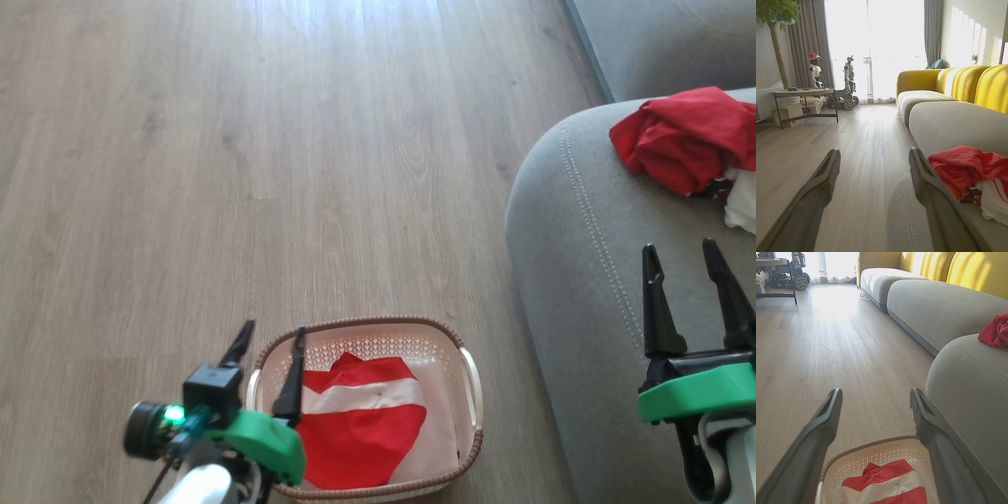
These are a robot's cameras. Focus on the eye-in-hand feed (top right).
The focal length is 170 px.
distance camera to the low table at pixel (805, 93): 2110 millimeters.
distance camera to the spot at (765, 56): 2680 millimeters.
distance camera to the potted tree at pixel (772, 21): 2464 millimeters.
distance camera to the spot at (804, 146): 1681 millimeters.
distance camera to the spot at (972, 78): 1734 millimeters.
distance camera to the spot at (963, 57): 2623 millimeters.
